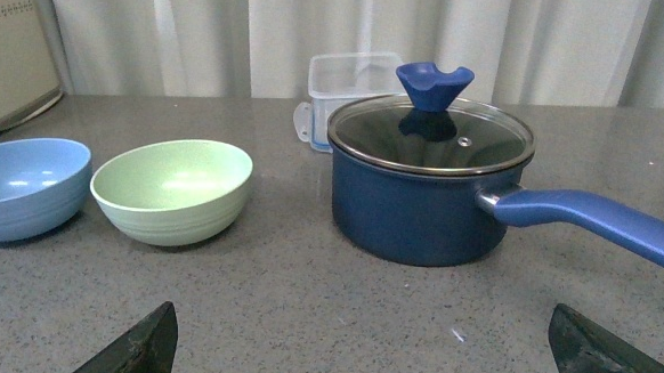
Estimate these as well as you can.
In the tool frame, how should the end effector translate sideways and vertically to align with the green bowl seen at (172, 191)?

Left by 14.7 cm, then down by 13.0 cm.

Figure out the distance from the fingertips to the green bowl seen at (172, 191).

Roughly 36.8 cm.

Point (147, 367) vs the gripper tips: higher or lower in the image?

Lower.

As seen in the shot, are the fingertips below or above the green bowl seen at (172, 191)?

Below.

